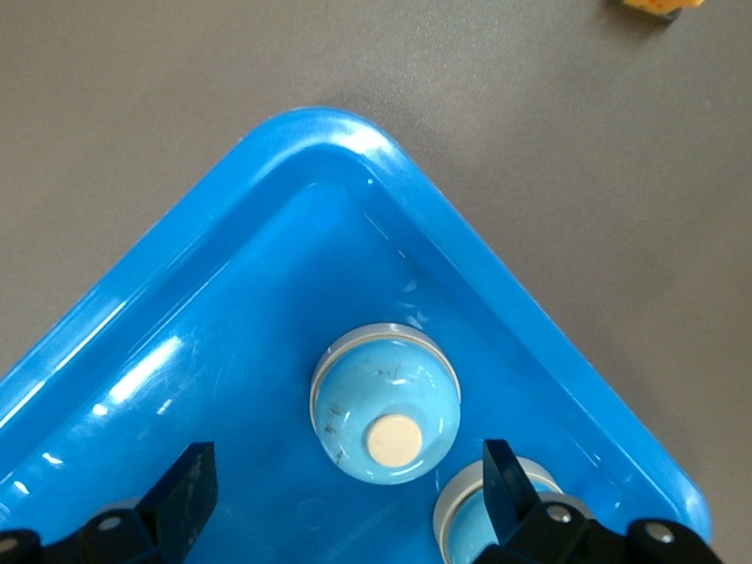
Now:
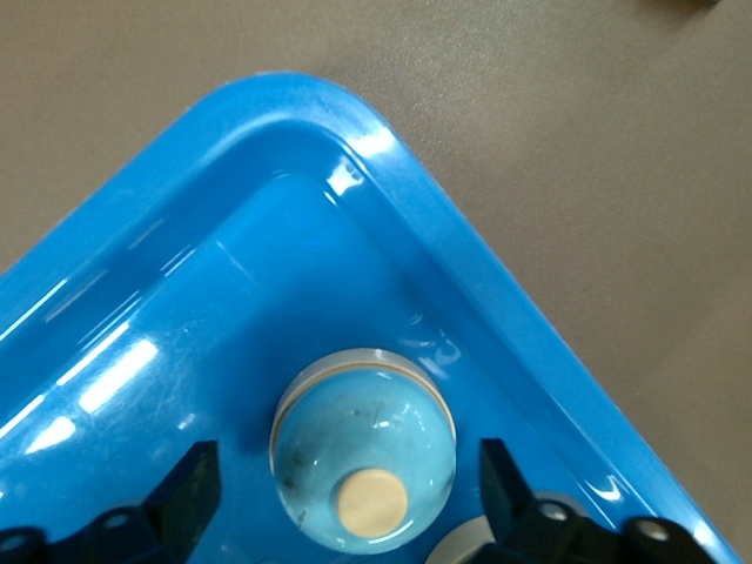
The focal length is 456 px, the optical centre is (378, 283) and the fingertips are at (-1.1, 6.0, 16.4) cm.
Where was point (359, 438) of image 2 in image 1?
[383, 392]
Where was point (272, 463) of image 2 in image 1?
[312, 416]
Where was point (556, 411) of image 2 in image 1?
[544, 373]
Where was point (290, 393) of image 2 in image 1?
[326, 359]
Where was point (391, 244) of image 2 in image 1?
[402, 238]
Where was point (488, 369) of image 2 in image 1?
[485, 336]
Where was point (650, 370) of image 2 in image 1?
[624, 336]
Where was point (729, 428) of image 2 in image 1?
[693, 383]
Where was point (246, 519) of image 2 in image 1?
[290, 464]
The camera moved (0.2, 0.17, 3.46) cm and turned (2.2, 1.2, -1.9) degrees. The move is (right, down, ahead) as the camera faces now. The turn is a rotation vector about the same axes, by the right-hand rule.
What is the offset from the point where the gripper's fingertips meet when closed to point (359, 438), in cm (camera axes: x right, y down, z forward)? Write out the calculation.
Same point in image 1: (383, 392)
Lens distortion: small
Without the rotation = (383, 392) rotated by (-2.2, -1.2, 1.9) degrees = (370, 411)
Parallax in y = 411 - 438 = -27 px
Pixels from centre = 411 - 283 = 128 px
Depth = (focal length · move down - pixels from centre · move ahead) / parallax = (456 · 0.17 - 128 · 3.46) / (-27) = (77.52 - 442.88) / (-27) = -365.36 / (-27) = 13.5 cm
Right of the camera = (x - centre x) · depth / focal length = (359 - 378) · 13.5 / 456 = -0.6 cm
Down from the camera = (y - centre y) · depth / focal length = (438 - 283) · 13.5 / 456 = 4.6 cm
Offset = (right, down, depth) - fingertips = (-0.6, 4.6, 13.5) - (-1.1, 6.0, 16.4) = (0.5, -1.4, -2.9) cm
Between the fingers? maybe
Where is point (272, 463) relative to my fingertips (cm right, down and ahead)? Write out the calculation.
Same point in image 1: (312, 416)
Lens distortion: small
Without the rotation = (312, 416) rotated by (-2.2, -1.2, 1.9) degrees = (297, 433)
Parallax in y = 433 - 463 = -30 px
Pixels from centre = 433 - 283 = 150 px
Depth = (focal length · move down - pixels from centre · move ahead) / parallax = (456 · 0.17 - 150 · 3.46) / (-30) = (77.52 - 519) / (-30) = -441.48 / (-30) = 14.7 cm
Right of the camera = (x - centre x) · depth / focal length = (272 - 378) · 14.7 / 456 = -3.4 cm
Down from the camera = (y - centre y) · depth / focal length = (463 - 283) · 14.7 / 456 = 5.8 cm
Offset = (right, down, depth) - fingertips = (-3.4, 5.8, 14.7) - (-1.1, 6.0, 16.4) = (-2.3, -0.2, -1.7) cm
Between the fingers? maybe
